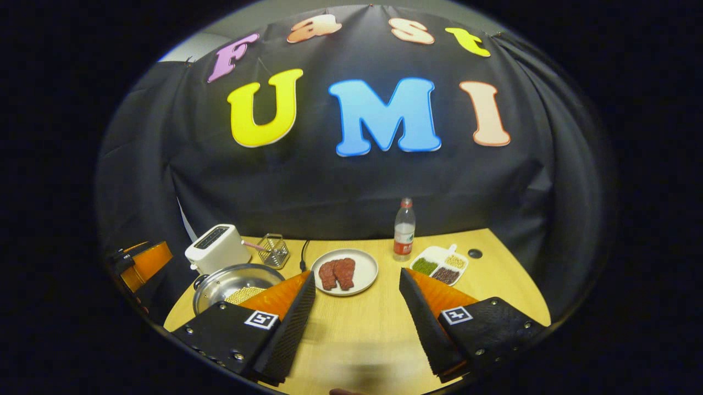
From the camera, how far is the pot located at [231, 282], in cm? 36.0 centimetres
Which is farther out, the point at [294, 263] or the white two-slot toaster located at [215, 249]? The point at [294, 263]
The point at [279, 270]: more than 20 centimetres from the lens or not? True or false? True
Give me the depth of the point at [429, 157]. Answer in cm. 52.5 centimetres
